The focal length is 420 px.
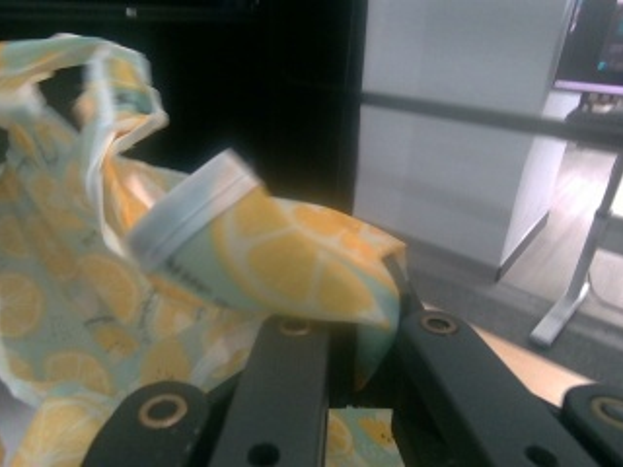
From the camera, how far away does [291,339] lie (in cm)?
7.1

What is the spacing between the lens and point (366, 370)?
0.079m

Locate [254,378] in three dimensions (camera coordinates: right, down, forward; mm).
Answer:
(-8, 21, 61)

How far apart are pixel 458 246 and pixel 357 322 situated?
194.9cm

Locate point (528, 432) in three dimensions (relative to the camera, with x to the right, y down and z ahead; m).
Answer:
(0.026, 0.024, 0.051)

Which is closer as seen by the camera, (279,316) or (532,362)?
(279,316)

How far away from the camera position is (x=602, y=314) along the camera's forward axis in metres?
1.631

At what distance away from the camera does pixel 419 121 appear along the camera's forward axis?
5.847ft

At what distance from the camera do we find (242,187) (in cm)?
8.0

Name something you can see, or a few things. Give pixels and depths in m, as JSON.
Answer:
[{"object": "fabric", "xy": [300, 263], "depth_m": 0.078}]

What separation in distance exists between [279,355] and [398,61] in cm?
180.8

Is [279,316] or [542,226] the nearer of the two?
[279,316]

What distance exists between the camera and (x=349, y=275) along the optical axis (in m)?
0.079

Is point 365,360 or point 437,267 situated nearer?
point 365,360

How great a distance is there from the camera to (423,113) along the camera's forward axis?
5.718 feet

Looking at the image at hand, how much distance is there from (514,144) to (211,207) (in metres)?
1.766

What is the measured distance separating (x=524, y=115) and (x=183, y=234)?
1.705 metres

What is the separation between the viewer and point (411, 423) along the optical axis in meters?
0.074
